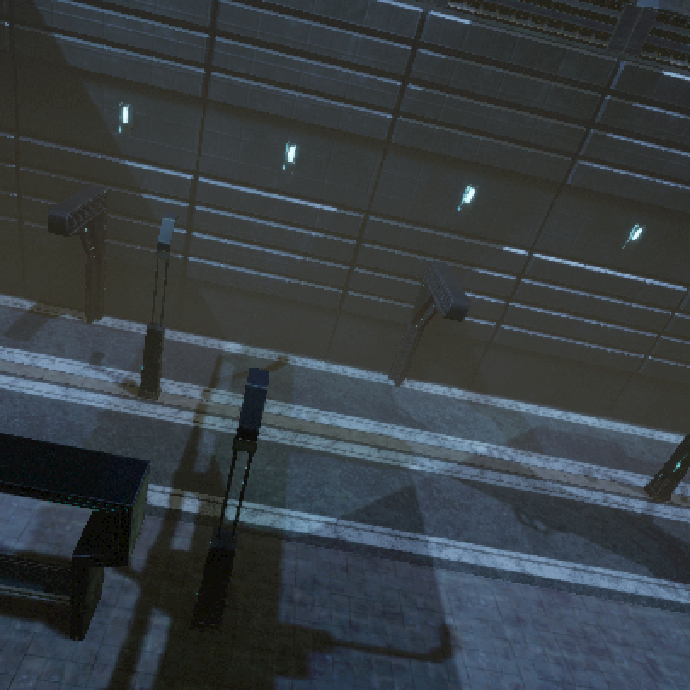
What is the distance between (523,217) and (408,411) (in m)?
7.80

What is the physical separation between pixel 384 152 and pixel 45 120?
11.2 metres

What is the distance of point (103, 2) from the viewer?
16030 millimetres

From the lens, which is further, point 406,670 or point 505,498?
point 505,498

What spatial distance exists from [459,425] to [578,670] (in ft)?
30.1

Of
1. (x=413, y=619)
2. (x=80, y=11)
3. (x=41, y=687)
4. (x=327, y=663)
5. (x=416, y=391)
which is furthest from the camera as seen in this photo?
(x=416, y=391)

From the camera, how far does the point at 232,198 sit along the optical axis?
738 inches

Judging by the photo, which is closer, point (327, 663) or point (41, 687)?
point (41, 687)

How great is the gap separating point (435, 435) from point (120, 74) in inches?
611

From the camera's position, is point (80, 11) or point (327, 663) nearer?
point (327, 663)

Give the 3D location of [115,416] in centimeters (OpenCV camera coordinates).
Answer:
(-689, 216, 1546)

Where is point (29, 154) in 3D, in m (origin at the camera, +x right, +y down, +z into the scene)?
(-10.57, -6.33, 17.62)

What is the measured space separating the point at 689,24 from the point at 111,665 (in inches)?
889

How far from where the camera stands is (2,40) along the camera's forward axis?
16161 millimetres

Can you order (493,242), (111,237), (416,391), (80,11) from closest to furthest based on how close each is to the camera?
(80,11), (111,237), (493,242), (416,391)

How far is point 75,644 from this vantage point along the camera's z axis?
9.41 m

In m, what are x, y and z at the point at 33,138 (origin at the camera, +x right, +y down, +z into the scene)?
(-10.42, -6.81, 17.61)

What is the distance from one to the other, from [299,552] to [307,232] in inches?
438

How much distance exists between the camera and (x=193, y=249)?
19.5 m

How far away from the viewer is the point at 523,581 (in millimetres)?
14279

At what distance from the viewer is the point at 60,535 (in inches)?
448

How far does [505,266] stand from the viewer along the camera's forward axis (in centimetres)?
2050

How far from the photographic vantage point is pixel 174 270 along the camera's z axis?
19.7m
